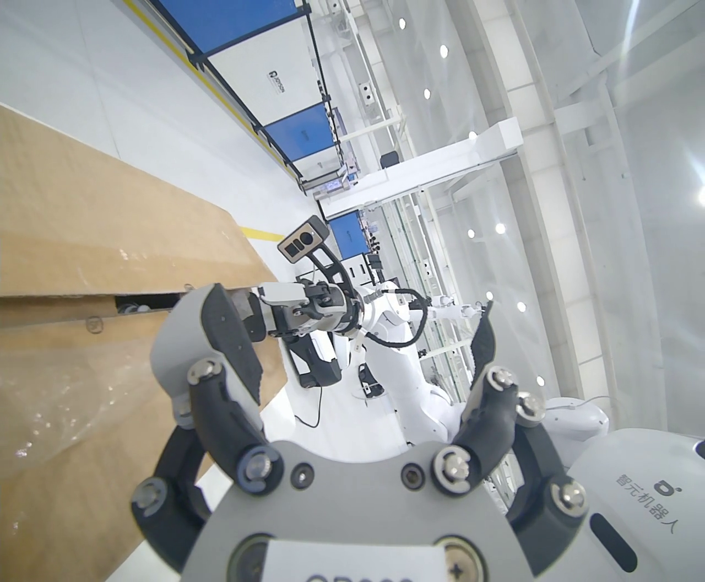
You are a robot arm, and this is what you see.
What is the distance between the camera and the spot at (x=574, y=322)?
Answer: From the lens, the spot at (x=574, y=322) is about 478.7 cm away.
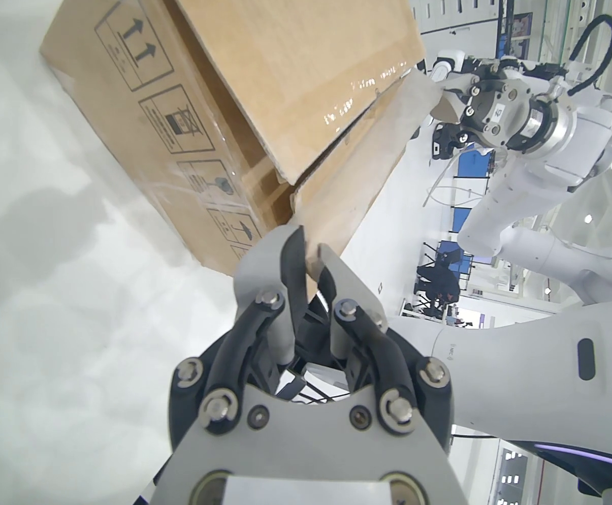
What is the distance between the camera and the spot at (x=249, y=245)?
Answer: From the lens, the spot at (x=249, y=245) is about 18.9 cm away.
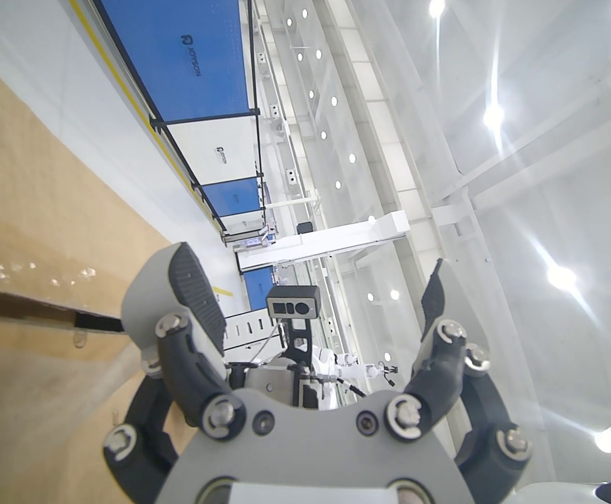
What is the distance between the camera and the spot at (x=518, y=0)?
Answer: From the lens, the spot at (x=518, y=0) is about 273.2 cm away.
